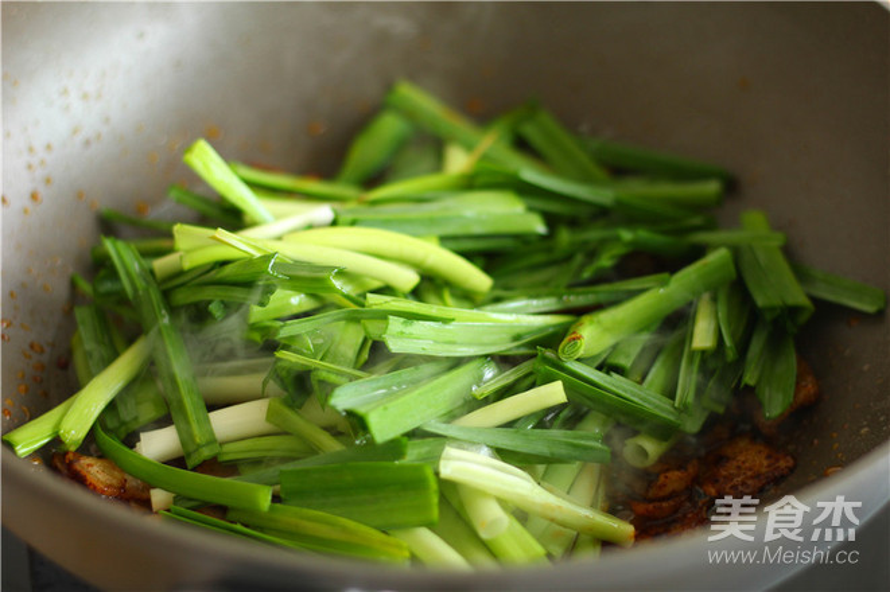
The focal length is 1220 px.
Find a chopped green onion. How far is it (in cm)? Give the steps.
Location: (529, 495)
Opposite edges: (442, 456), (632, 540)
Apparent span = √((632 − 442)² + (540 − 456)²) = 208 px
Physical span ≈ 4.8 cm
Depth = focal length × physical span / apparent span = 1220 × 4.8 / 208 = 28.2 cm
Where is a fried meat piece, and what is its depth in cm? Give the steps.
Location: (101, 476)
Opposite edges: (53, 455), (150, 498)
Apparent span = √((150 − 53)² + (498 − 455)²) = 106 px
Physical span ≈ 2.6 cm
Depth = focal length × physical span / apparent span = 1220 × 2.6 / 106 = 29.9 cm
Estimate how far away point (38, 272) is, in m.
0.341
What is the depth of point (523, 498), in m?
0.280
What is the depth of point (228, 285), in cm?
31.1
